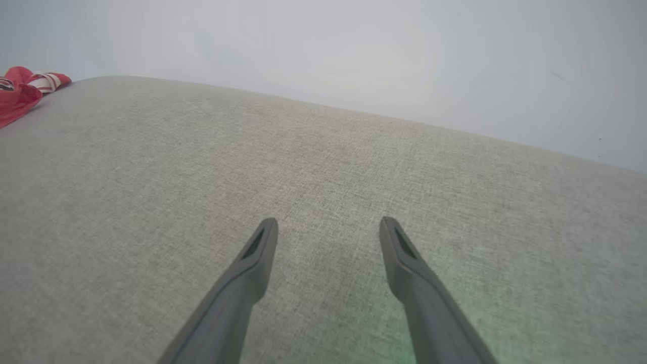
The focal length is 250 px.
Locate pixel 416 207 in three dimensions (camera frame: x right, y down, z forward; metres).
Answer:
(0.054, 0.003, 0.147)

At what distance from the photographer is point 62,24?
641 mm

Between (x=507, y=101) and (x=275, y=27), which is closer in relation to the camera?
(x=507, y=101)

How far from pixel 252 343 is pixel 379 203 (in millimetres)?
97

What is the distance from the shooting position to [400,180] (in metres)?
0.17

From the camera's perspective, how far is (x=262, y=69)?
1.553ft

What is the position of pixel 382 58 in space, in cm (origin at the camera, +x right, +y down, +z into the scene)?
(8.9, -21.8, 37.6)

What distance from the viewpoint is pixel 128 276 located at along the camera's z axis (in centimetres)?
11.9

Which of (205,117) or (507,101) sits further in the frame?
(507,101)

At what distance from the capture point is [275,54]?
0.44m

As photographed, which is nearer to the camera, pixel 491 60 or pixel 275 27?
pixel 491 60

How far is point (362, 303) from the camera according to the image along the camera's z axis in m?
0.11

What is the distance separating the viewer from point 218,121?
0.24 metres

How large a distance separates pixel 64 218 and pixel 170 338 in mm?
117

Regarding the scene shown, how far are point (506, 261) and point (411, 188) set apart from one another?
2.52 inches

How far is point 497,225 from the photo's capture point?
137mm

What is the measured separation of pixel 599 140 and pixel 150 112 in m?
0.56
